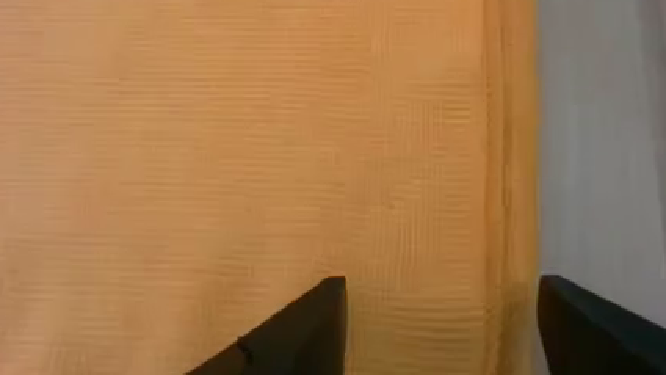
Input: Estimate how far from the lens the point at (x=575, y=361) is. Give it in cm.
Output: 8 centimeters
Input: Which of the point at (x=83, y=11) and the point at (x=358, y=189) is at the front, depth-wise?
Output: The point at (x=358, y=189)
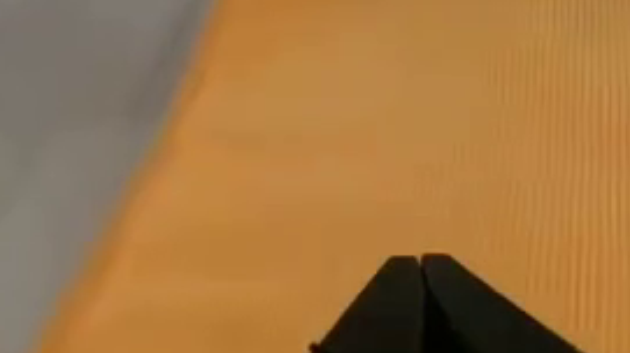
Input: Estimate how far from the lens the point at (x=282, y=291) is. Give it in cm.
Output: 17 centimeters
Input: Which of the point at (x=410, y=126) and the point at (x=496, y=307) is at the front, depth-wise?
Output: The point at (x=496, y=307)
